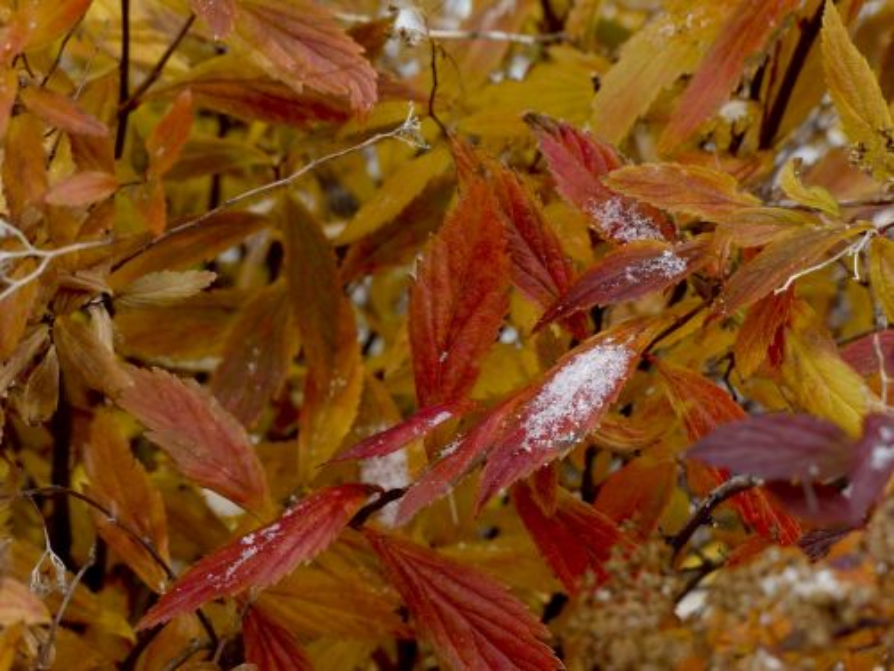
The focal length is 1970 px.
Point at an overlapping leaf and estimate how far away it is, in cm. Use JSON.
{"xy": [458, 297], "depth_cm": 39.1}
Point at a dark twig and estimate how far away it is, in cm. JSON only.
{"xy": [158, 67], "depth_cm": 46.0}
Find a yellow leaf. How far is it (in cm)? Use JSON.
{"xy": [821, 373], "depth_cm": 37.3}
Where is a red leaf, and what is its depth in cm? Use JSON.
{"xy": [261, 553], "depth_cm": 36.6}
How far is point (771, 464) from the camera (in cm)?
29.4
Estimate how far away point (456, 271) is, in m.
0.391
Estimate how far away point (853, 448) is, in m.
0.299
